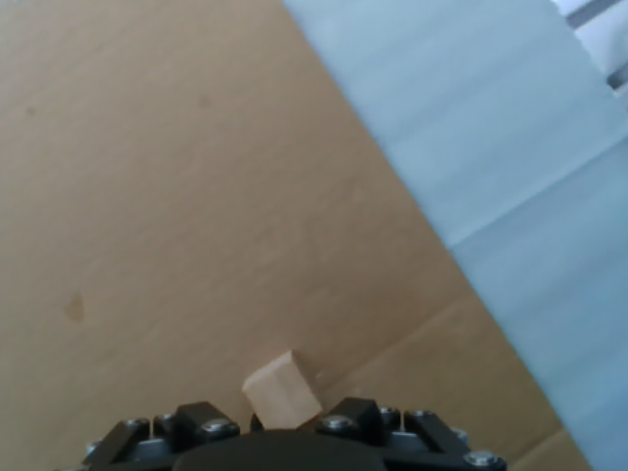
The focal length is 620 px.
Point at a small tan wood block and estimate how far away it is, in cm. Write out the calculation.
Pixel: (276, 388)
Endpoints: (254, 411), (306, 381)
Size in the image = sqrt((306 - 254)**2 + (411 - 381)**2) = 60 px
True size ~ 2.9 cm
Distance from the camera = focal length * true size / size in the image = 620 * 2.9 / 60 = 30.0 cm
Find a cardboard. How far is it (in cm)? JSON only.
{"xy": [148, 225], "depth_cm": 33.5}
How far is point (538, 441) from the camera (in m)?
0.33
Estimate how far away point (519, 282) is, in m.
0.34
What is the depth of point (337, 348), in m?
0.33
